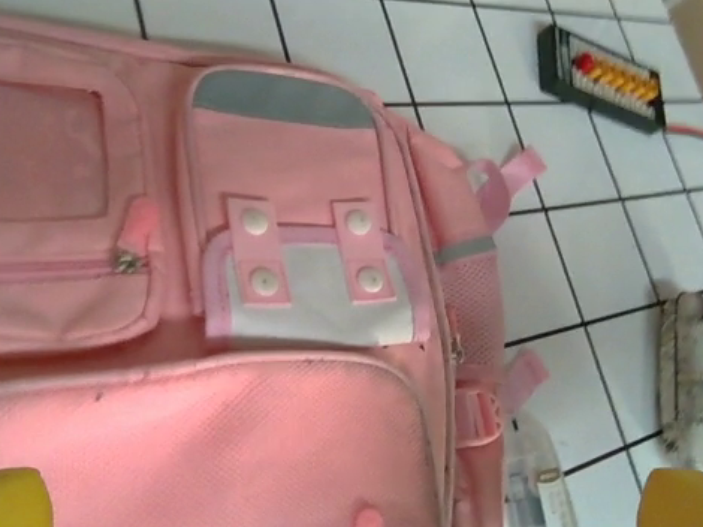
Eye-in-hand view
In pixel coordinates where y counts downward from the top row, which of the grey reflective strip @ column 255, row 95 or the smooth grey strip @ column 464, row 249 has the larger y value?
the smooth grey strip

Reading the objects left to right like words in a sentence, does the grey reflective strip @ column 255, row 95 come after or before the smooth grey strip @ column 464, row 249?
before

If the picture loses rows of pixels from its bottom, does the smooth grey strip @ column 464, row 249 outlast the grey reflective strip @ column 255, row 95?
no

